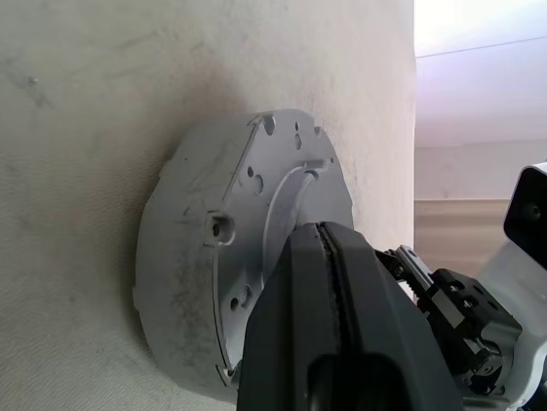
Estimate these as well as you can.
Q1. How far is the point at x=208, y=166 from where the picture was taken? Report lengths in metres. Leave out the unit.
A1. 0.096

Q2. Which one is closer to the lens, the point at x=450, y=303 or the point at x=200, y=168, in this image?
A2. point at x=200, y=168

Q3. How far back from the lens is the point at x=95, y=232? Report lengths in metres. Leave out the unit.
A3. 0.086

Q4. What is the depth value of the point at x=187, y=242? Report lengths in metres. Leave out the unit.
A4. 0.088

Q5. I need to know: is the point at x=249, y=280 over 0.2 m from the camera?
A5. no

Q6. How far away does the point at x=165, y=7 sit from the point where this was shot? Report lengths in metres. Leave out the unit.
A6. 0.106

